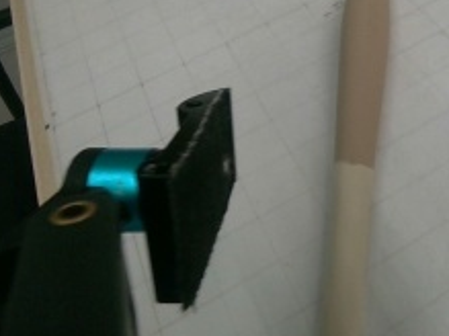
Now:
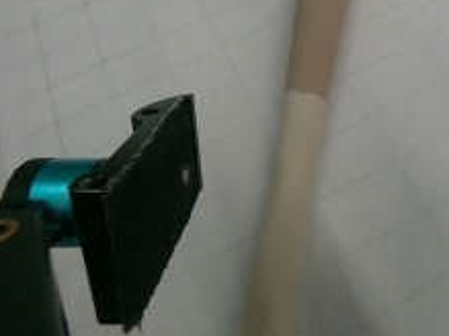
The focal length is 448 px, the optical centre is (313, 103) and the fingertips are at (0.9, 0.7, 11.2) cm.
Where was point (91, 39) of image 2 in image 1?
[149, 118]
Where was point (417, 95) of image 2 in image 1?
out of view
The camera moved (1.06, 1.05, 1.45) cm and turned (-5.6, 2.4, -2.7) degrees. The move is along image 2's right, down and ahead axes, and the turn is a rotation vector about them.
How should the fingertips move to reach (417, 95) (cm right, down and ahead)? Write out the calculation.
Match in image 1: out of view, so can't triangulate
Depth ≈ 16.5 cm
Right of the camera = (x − centre x) × depth / focal length = (417 − 313) × 16.5 / 448 = 3.8 cm
Down from the camera = (y − centre y) × depth / focal length = (95 − 103) × 16.5 / 448 = -0.3 cm
Offset = (right, down, depth) − fingertips = (3.8, -0.3, 16.5) − (0.9, 0.7, 11.2) = (2.9, -1.0, 5.3) cm
If I closed now, would that point be between the fingertips? no
